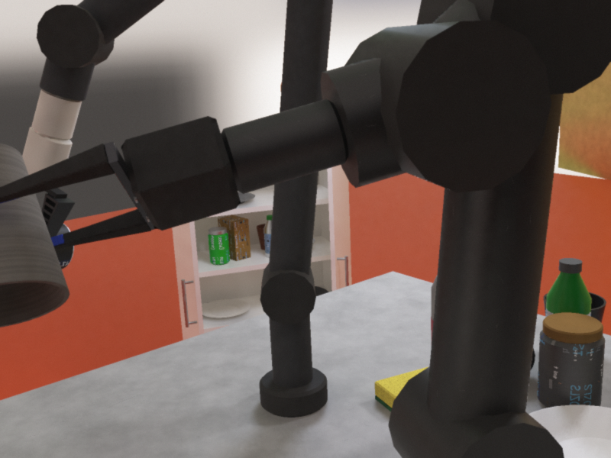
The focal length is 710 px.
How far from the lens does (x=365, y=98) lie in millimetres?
451

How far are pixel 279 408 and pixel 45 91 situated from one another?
1.627 feet

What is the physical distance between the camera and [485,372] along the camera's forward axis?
555mm

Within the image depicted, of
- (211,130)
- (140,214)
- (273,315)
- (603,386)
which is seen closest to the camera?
(211,130)

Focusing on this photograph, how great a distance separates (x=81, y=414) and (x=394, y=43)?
737 millimetres

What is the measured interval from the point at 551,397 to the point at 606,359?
202mm

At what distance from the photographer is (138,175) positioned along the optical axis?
44.2 centimetres

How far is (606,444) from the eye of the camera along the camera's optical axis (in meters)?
0.846

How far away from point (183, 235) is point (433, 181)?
5.979 feet

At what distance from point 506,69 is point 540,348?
1.920ft

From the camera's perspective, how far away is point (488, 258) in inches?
21.06

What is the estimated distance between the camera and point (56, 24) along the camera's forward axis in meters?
0.810

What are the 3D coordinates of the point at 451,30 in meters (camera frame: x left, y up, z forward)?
(-0.087, 0.118, 0.425)

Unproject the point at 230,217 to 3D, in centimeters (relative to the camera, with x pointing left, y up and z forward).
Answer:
(26.4, 3.9, 250.6)

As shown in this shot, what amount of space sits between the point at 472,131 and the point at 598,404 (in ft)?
2.036

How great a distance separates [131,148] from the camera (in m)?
0.449

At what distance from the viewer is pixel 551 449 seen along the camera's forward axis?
0.564m

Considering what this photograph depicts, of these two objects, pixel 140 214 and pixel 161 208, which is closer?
pixel 161 208

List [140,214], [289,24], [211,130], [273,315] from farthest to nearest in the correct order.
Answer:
[273,315], [289,24], [140,214], [211,130]

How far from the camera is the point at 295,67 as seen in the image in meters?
0.853

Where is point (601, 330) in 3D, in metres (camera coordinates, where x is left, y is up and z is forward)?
(-0.373, -0.128, 0.900)

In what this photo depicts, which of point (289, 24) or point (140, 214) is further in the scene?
point (289, 24)

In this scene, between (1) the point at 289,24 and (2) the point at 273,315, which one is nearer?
(1) the point at 289,24
